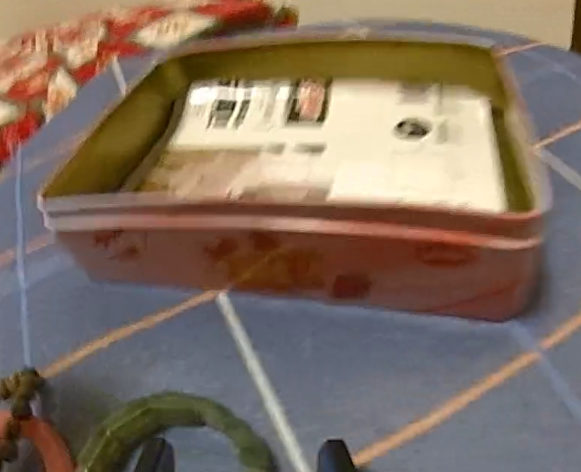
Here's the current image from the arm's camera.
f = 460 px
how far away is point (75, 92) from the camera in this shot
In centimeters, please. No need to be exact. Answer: roughly 38 cm
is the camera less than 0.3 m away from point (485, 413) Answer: yes
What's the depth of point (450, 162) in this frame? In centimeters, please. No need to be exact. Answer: roughly 22 cm
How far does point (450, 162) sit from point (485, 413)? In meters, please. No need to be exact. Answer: roughly 0.13 m
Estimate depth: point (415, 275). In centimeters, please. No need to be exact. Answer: roughly 15 cm
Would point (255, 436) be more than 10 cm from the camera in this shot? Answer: yes
